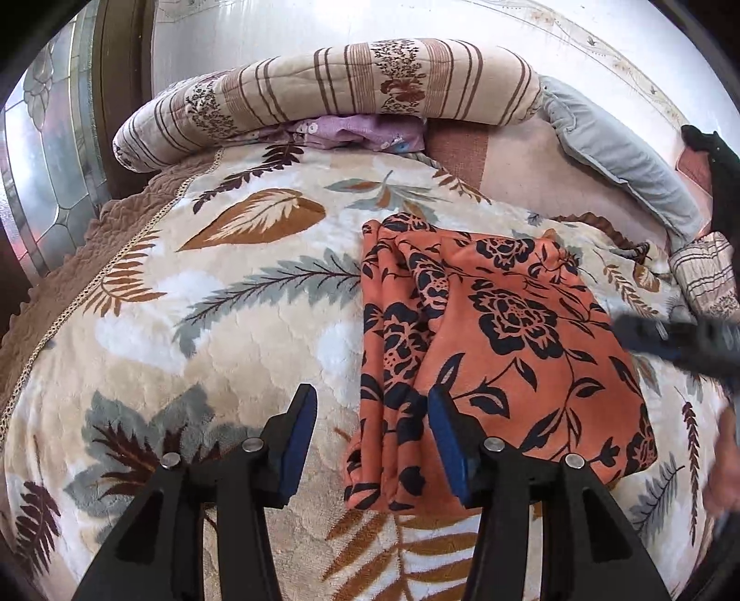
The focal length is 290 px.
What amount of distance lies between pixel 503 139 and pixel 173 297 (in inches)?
22.35

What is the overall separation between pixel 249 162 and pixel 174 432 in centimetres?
41.9

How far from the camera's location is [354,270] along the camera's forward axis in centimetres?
25.6

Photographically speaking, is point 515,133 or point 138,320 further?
point 515,133

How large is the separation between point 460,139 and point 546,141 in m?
0.188

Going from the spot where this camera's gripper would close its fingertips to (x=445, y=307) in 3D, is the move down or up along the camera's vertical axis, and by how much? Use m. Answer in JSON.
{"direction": "up", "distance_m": 0.041}

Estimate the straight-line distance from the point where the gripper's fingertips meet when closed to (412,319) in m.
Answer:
0.060

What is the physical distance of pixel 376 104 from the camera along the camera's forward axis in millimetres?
325

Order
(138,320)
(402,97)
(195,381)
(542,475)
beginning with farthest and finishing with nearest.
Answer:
1. (402,97)
2. (138,320)
3. (195,381)
4. (542,475)

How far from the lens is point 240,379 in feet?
0.559

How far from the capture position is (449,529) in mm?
125

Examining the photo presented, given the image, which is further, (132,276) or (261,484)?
(132,276)

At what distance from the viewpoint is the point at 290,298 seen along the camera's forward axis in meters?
0.224

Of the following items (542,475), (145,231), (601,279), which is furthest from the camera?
(601,279)

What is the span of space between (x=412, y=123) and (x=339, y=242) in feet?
0.977

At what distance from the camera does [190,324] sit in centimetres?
19.3

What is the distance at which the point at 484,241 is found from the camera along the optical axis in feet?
0.848

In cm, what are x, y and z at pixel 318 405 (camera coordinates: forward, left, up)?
(16.9, 3.2, -5.4)

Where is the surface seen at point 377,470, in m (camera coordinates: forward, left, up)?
(0.121, -0.004, -0.072)

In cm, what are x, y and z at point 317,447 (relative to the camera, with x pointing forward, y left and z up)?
(15.1, 3.0, -7.5)

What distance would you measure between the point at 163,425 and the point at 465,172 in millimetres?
561

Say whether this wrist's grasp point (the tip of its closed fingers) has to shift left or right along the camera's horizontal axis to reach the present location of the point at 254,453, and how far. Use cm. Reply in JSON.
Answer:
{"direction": "left", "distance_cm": 3.4}

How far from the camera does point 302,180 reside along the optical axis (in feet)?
1.197

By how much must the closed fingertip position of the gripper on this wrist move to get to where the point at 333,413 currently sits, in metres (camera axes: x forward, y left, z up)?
(0.037, 0.022, -0.024)

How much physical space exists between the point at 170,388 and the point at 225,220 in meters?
0.214

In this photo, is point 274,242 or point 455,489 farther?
point 274,242

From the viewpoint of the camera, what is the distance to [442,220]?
0.355 meters
